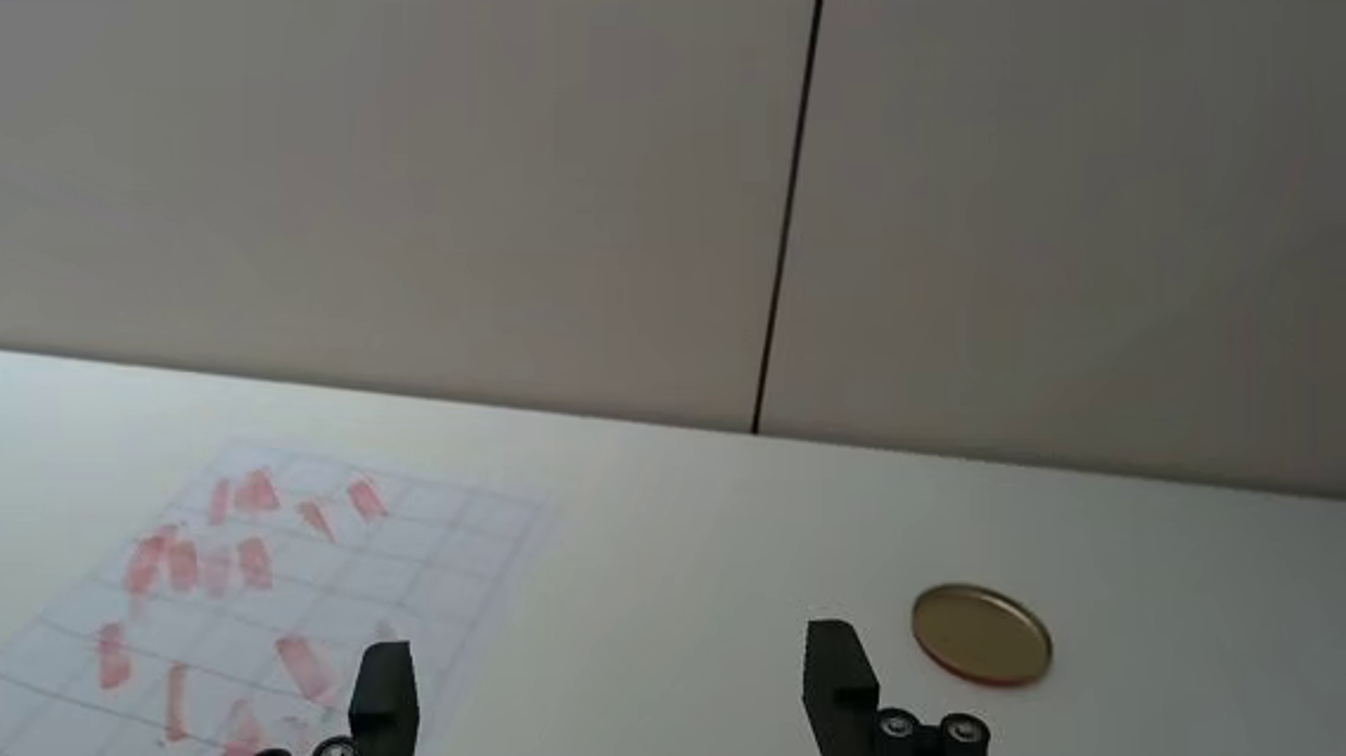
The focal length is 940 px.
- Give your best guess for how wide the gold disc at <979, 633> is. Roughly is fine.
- It measures about 3 inches.
